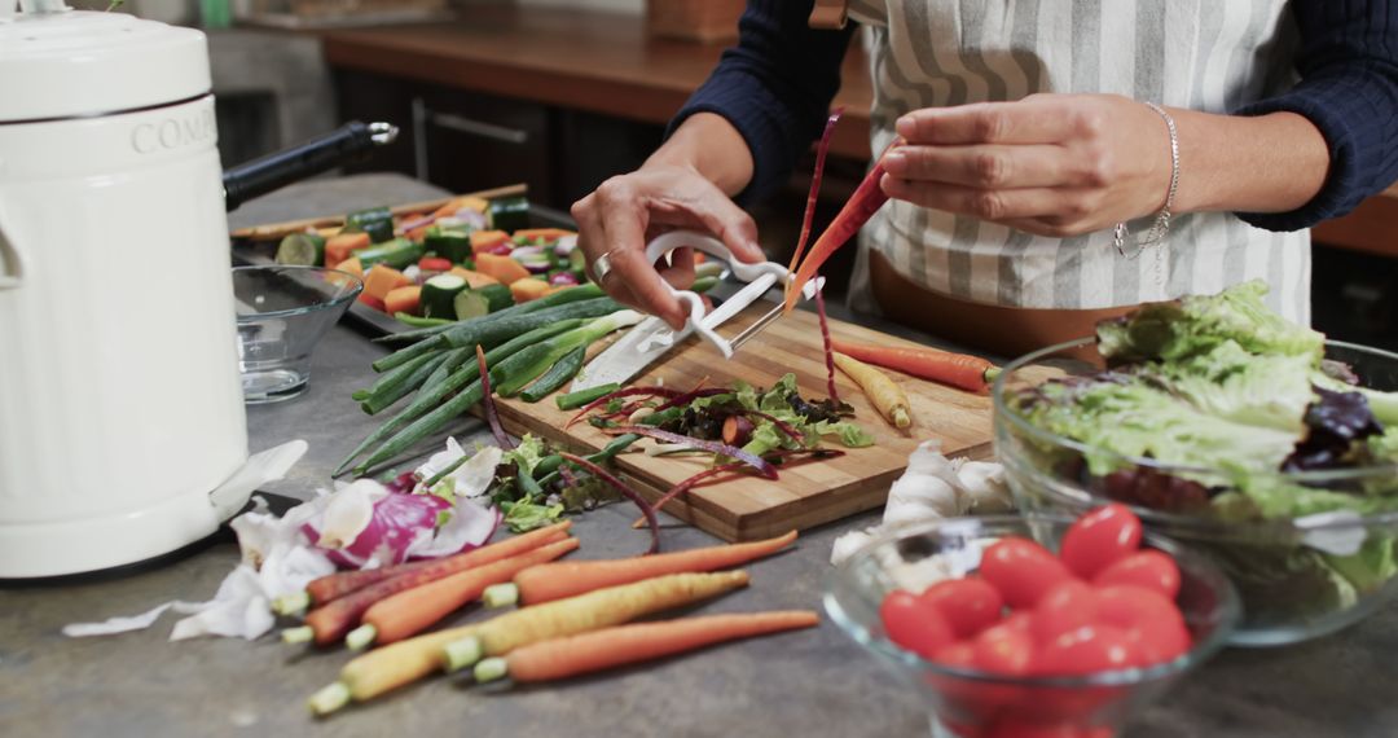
please estimate depth for the silver bracelet
(A) 239 inches (B) 70 inches (C) 38 inches (D) 129 inches
(C)
please estimate depth for the white vegetable peeler
(A) 23 inches (B) 41 inches
(B)
please estimate depth for the empty glass bowl located at (285, 324)
(A) 42 inches (B) 375 inches (C) 88 inches (D) 181 inches
(A)
please estimate depth for the surface at (845, 508)
(A) 66 inches (B) 119 inches (C) 37 inches
(C)
please estimate depth for the surface at (637, 482)
(A) 38 inches (B) 75 inches
(A)
please estimate depth for the surface at (31, 378)
(A) 33 inches (B) 15 inches
(A)
Find the depth of the surface at (1059, 626).
(A) 8 inches (B) 18 inches (C) 12 inches (D) 28 inches
(D)
